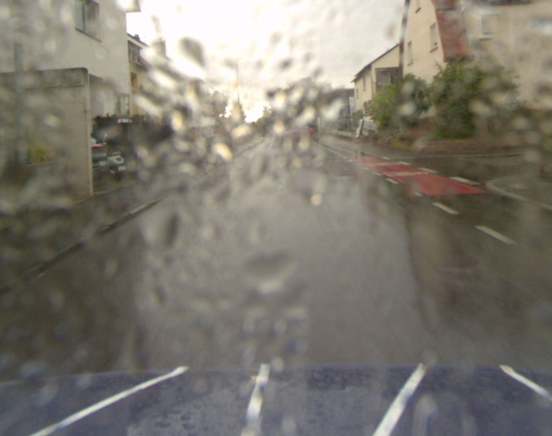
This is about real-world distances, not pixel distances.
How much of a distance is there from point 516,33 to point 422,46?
17.8ft

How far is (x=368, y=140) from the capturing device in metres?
36.1

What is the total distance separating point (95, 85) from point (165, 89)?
1004 inches

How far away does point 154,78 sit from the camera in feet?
102

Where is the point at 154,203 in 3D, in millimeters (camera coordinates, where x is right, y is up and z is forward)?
(-2722, 377, 10525)

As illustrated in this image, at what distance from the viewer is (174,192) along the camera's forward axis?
40.3ft

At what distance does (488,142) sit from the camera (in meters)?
19.7

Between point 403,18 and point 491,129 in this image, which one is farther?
point 403,18

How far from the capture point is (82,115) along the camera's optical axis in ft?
32.5

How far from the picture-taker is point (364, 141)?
119 ft

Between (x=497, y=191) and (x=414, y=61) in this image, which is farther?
(x=414, y=61)

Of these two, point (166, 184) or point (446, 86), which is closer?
point (166, 184)

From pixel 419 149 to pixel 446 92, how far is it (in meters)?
2.97

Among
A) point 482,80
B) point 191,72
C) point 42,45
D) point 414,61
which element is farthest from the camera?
point 191,72

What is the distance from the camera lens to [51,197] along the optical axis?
853 centimetres

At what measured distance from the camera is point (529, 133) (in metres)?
22.9

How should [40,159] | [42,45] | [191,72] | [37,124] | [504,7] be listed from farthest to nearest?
1. [191,72]
2. [504,7]
3. [42,45]
4. [37,124]
5. [40,159]

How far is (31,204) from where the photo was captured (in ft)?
25.7

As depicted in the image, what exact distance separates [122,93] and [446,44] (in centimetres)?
1575

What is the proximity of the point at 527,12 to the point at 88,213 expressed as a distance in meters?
22.5

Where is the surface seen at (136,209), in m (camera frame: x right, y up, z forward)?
(-2.87, 0.22, 9.65)

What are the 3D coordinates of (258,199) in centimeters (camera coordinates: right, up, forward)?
(-41, 47, 1068)

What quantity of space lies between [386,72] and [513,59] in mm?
23912
